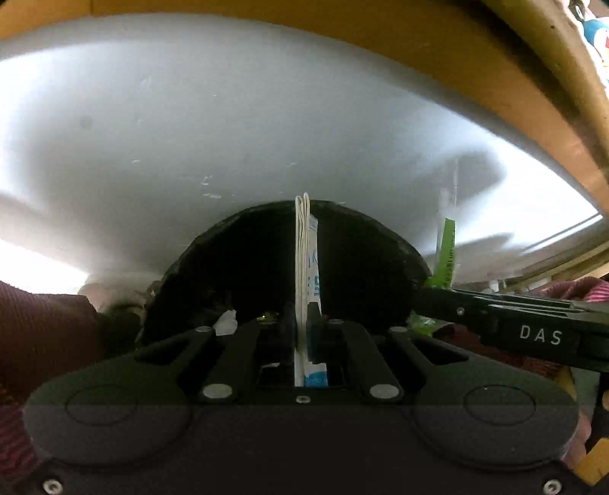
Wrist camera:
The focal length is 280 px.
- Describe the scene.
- A black gripper holds a thin white folded item with blue markings in front of a dark round opening, set against a shiny silver-grey surface. On the right is another black device marked "DAS", with a bright green item beside it. Dark red sleeves show at both sides, and there is a wooden-looking edge along the top.
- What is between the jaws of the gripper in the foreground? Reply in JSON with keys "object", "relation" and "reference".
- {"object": "thin white folded item with blue markings", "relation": "between", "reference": "gripper jaws"}
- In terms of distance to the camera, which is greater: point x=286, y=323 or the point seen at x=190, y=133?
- The point seen at x=190, y=133 is further away.
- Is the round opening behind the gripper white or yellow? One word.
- Black
